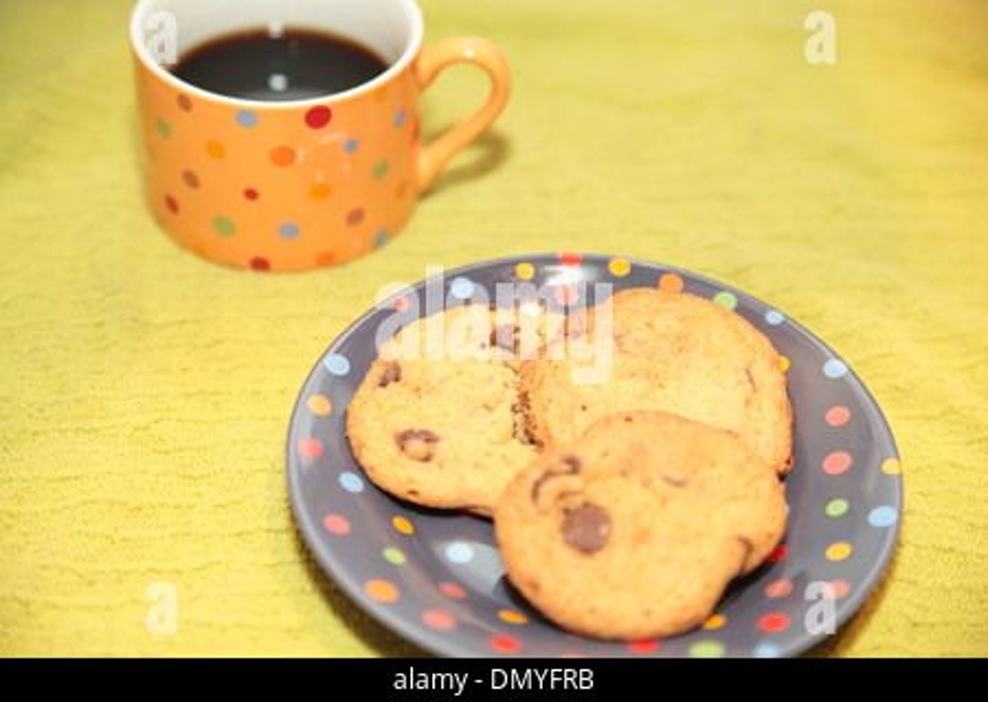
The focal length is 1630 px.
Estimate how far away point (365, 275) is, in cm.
53.3
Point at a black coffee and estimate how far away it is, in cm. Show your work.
Position in the image: (279, 64)
Endpoints: (172, 69), (387, 64)
Apparent size = √((387 − 172)² + (69 − 64)²) = 215 px
Physical size ≈ 7.0 cm
Depth = focal length × physical size / apparent size = 1630 × 7.0 / 215 = 53.1 cm
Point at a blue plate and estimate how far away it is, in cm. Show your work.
Position in the image: (464, 553)
Endpoints: (288, 479), (899, 501)
Apparent size = √((899 − 288)² + (501 − 479)²) = 611 px
Physical size ≈ 16.1 cm
Depth = focal length × physical size / apparent size = 1630 × 16.1 / 611 = 43.0 cm
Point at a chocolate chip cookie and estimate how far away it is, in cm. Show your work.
Position in the image: (637, 525)
Endpoints: (503, 558), (782, 490)
Apparent size = √((782 − 503)² + (558 − 490)²) = 287 px
Physical size ≈ 7.2 cm
Depth = focal length × physical size / apparent size = 1630 × 7.2 / 287 = 40.9 cm
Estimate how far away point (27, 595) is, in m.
0.441
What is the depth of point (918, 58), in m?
0.643
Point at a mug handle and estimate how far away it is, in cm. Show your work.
Position in the image: (473, 119)
Endpoints: (427, 189), (479, 38)
Apparent size = √((479 − 427)² + (189 − 38)²) = 160 px
Physical size ≈ 5.2 cm
Depth = focal length × physical size / apparent size = 1630 × 5.2 / 160 = 53.0 cm
